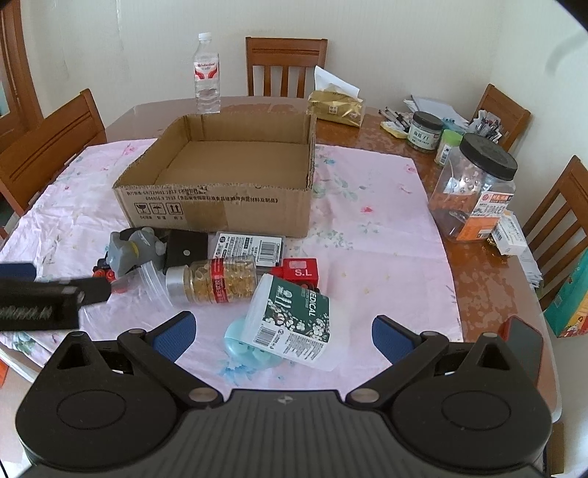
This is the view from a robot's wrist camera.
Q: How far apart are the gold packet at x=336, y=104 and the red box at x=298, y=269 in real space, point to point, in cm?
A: I get 46.6 centimeters.
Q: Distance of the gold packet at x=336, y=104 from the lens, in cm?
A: Its depth is about 56.0 centimeters.
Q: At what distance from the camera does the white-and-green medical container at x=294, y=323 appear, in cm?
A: It's roughly 20.4 centimeters from the lens.
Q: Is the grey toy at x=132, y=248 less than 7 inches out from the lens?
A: no
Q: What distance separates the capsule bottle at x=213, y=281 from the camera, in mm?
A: Its depth is about 256 millimeters.
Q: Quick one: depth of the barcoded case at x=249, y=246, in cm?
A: Estimated at 32.6 centimeters.
